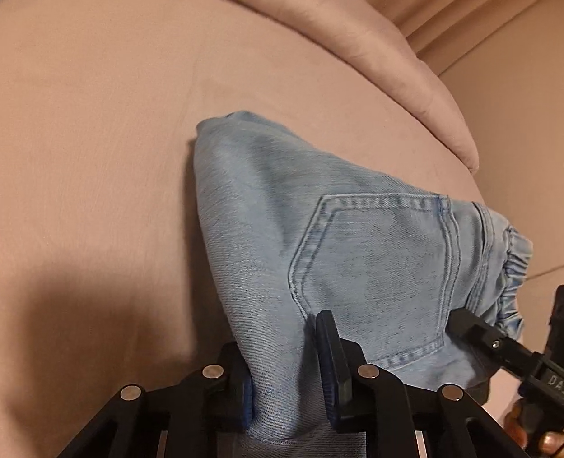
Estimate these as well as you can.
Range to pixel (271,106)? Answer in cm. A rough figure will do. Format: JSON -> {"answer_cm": 24}
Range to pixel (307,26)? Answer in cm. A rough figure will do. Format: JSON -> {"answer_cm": 37}
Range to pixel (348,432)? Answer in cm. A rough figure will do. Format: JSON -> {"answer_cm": 6}
